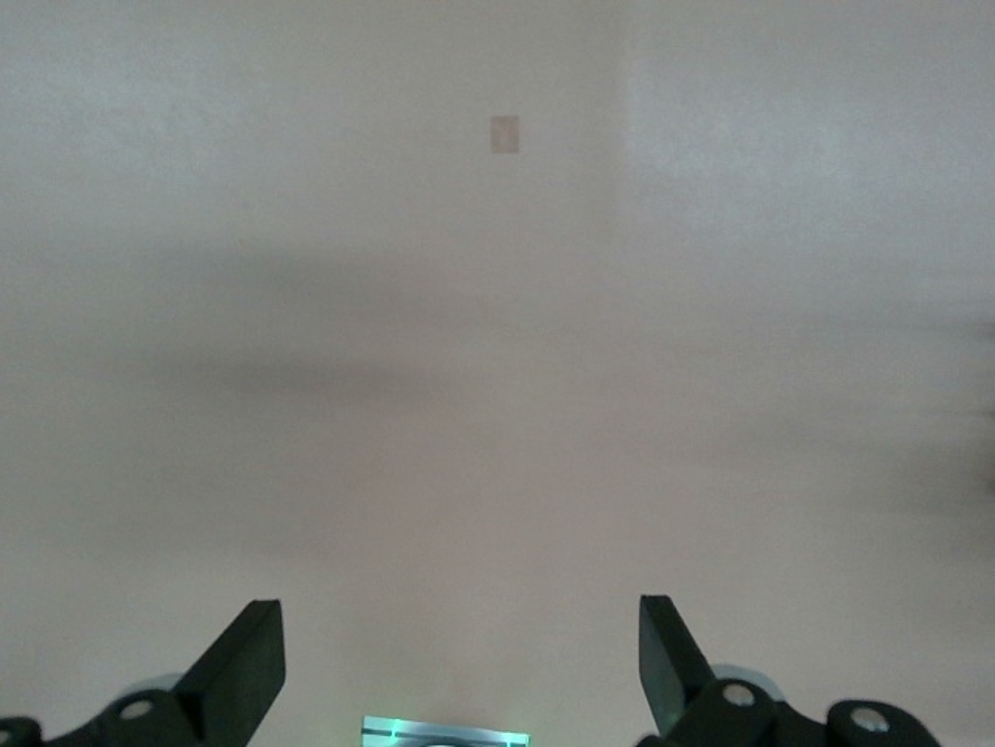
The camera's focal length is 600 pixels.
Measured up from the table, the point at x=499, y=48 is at 0 inches.
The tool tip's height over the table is 16 inches.
